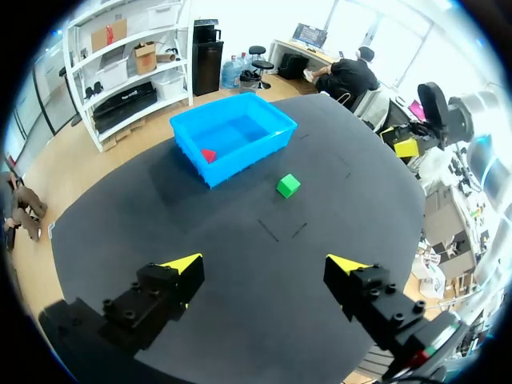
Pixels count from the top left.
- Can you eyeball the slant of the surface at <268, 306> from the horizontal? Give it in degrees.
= 0
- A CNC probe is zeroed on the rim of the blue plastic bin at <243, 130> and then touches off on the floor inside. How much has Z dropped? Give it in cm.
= 6.8
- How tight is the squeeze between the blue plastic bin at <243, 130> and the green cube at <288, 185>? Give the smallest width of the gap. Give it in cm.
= 6.1
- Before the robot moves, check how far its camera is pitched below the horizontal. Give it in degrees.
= 58
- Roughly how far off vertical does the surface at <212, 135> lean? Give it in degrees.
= 85
